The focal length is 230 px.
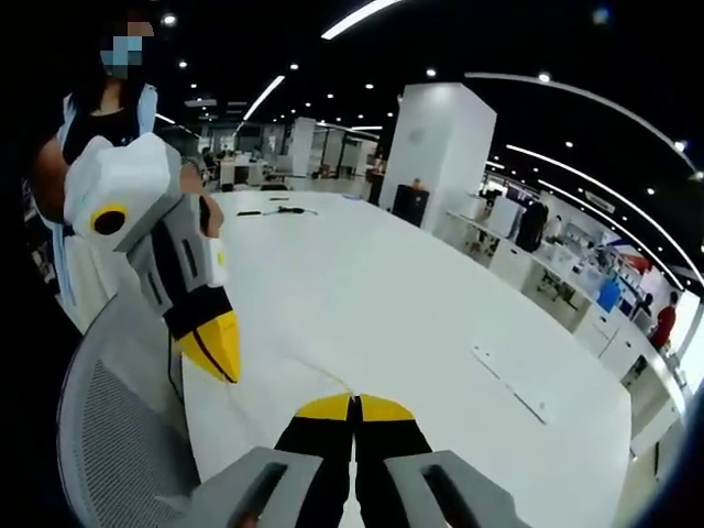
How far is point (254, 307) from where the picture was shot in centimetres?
47.3

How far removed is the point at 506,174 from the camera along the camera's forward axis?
15.356ft

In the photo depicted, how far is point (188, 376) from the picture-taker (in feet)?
0.935

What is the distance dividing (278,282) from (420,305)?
38.1 cm

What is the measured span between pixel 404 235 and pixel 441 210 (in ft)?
5.369

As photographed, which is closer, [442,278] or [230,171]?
[442,278]

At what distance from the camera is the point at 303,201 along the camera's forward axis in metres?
1.331

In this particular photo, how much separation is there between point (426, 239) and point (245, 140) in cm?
633.2

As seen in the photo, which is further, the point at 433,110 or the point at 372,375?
the point at 433,110

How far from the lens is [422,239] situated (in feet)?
3.821

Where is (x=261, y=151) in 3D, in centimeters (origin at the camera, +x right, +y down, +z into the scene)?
(-251.7, -357.1, 536.5)

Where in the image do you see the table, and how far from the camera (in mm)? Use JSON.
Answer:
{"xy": [396, 309], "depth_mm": 577}

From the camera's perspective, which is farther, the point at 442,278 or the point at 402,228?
the point at 402,228

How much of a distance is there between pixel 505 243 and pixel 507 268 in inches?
10.20

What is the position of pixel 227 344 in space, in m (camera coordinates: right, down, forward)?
(-0.088, 0.045, 0.142)

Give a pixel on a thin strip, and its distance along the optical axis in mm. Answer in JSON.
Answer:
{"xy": [517, 391], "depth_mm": 383}

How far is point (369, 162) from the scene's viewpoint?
17.764ft

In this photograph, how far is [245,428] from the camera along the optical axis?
0.251 metres

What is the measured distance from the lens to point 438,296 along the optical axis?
679 millimetres

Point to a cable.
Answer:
[275,211]
